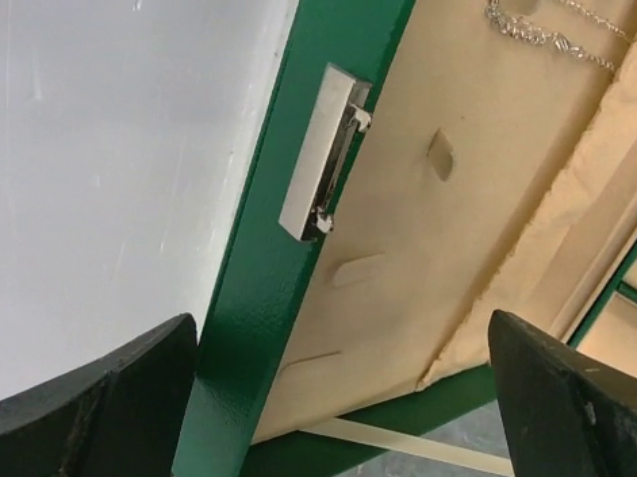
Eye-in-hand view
[request] Is the gap between the camera and the surface at column 217, row 181 smaller than 30 inches? Reply YES or NO.
[reply] YES
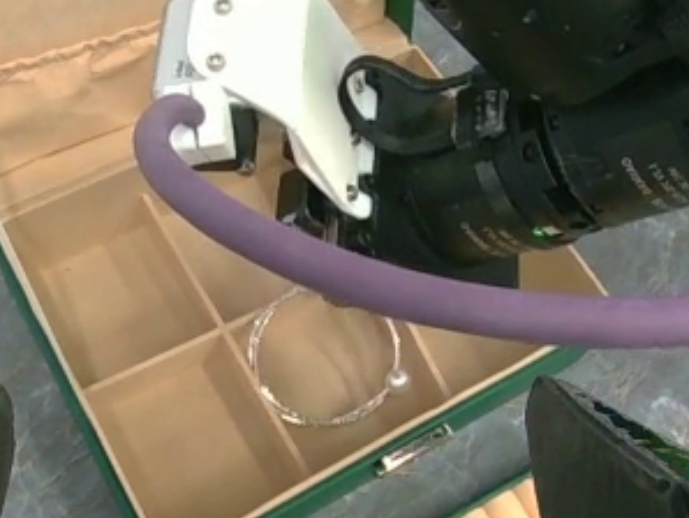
[request] Is the gap between the camera and the surface at column 38, row 274 smaller than 10 inches? Reply YES or NO.
[reply] NO
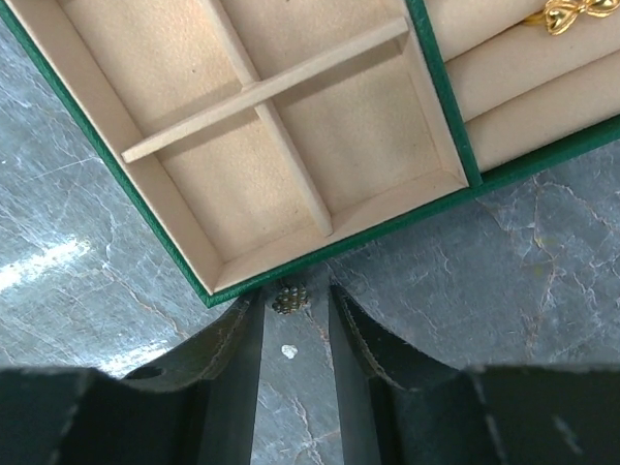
[request] Is the gap between the camera and the surface at column 240, row 209 smaller than 3 inches? Reply YES or NO.
[reply] NO
